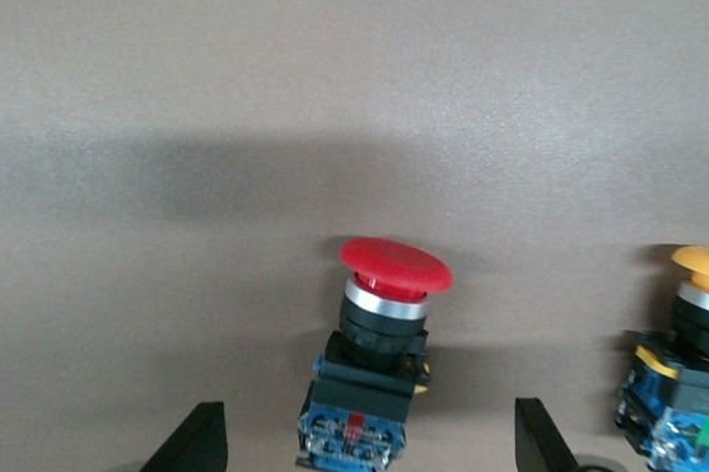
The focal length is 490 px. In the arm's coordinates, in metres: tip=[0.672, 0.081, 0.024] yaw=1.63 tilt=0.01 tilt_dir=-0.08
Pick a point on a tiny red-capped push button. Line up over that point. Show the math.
Tiny red-capped push button: pixel (395, 271)
Spot straight below the gripper: (370, 408)
Gap right in the image ≈ 0.010 m
Gap up in the image ≈ 0.048 m
Image right, in the arm's axes = (cos(yaw), sin(yaw)) = (cos(1.63), sin(1.63)) = (-0.059, 0.998)
Image up, in the arm's axes = (-sin(yaw), cos(yaw)) = (-0.998, -0.059)
Move = gap right × image right + gap up × image up = 0.010 × (-0.059, 0.998) + 0.048 × (-0.998, -0.059) = (-0.048, 0.007) m
Target = tip + move = (0.672, 0.081) + (-0.048, 0.007) = (0.624, 0.088) m
Distance to move = √((-0.048)² + 0.007²) = 0.049 m
Lined up to begin with (within 0.02 m)? 0.049 ≥ 0.02, so no
